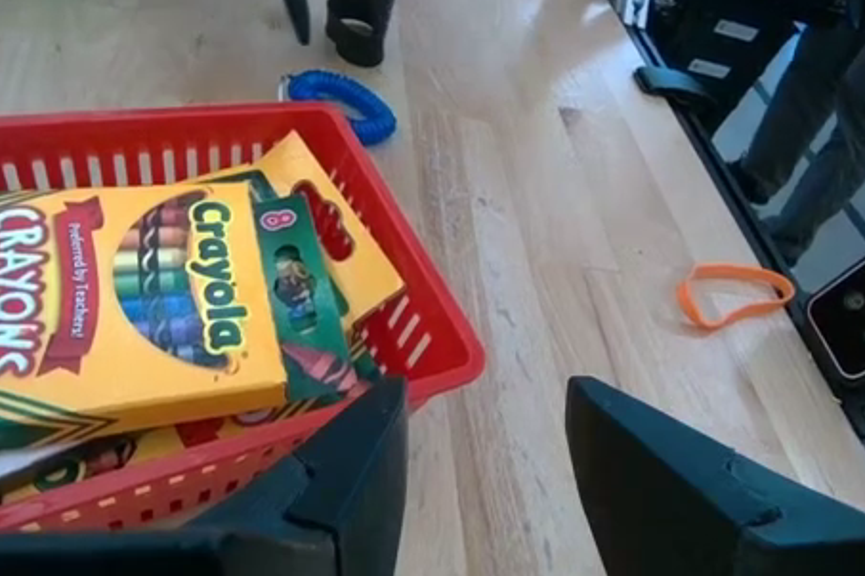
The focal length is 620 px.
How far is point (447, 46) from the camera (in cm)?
37.7
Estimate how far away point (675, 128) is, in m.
0.393
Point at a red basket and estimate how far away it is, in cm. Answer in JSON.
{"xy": [128, 147], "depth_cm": 18.3}
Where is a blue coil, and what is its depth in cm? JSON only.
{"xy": [319, 84], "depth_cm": 29.9}
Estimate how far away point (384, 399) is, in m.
0.094
